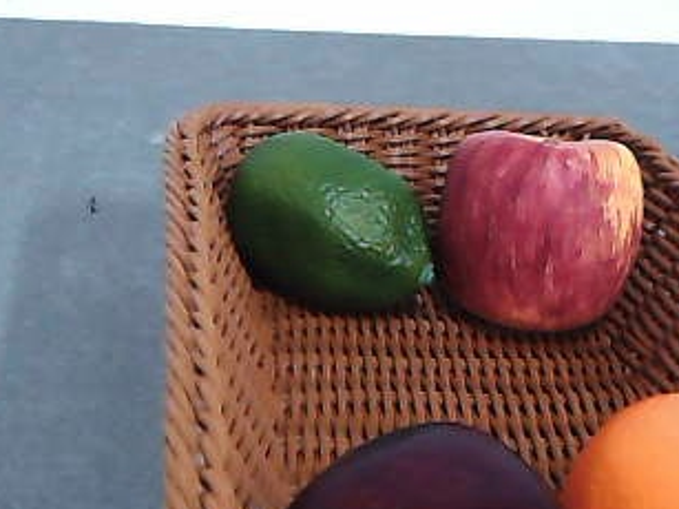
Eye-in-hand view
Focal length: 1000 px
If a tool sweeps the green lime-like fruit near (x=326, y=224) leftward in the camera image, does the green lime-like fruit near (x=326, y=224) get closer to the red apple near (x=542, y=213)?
no
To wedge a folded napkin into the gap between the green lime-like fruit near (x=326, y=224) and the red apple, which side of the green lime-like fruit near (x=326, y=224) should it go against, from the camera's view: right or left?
right
